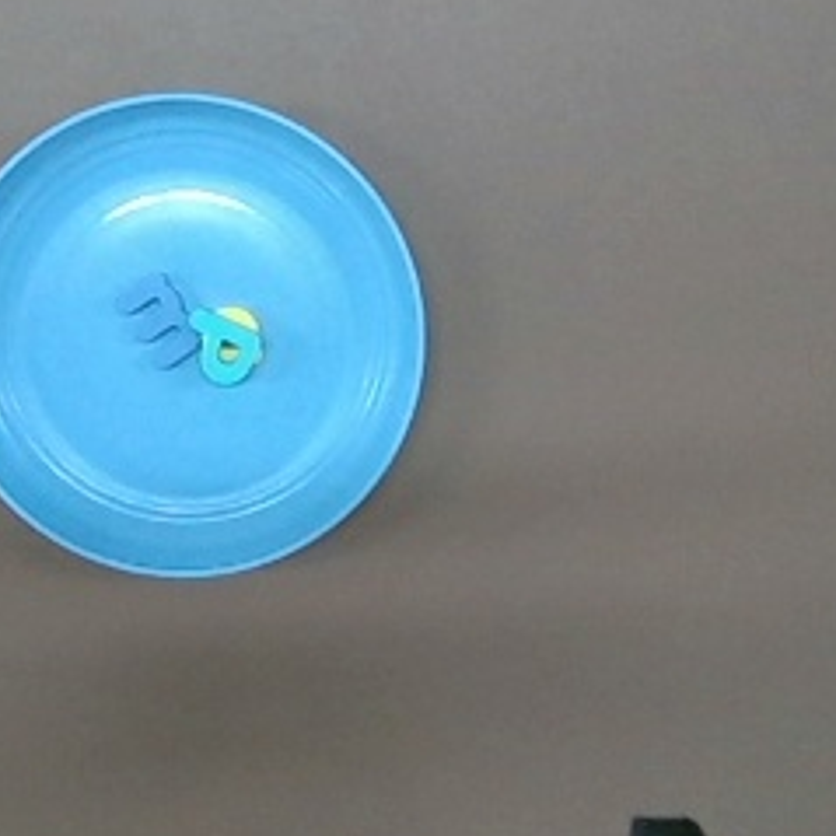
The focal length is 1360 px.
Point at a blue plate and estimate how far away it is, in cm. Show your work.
Pixel: (180, 313)
Edge pixels: (181, 96), (181, 575)
Apparent span = 575 - 96 = 479 px
Real span: about 19.6 cm
Distance from the camera = focal length * real span / apparent span = 1360 * 19.6 / 479 = 55.6 cm
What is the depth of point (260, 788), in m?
0.59
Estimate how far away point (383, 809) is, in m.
0.60
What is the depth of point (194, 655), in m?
0.59
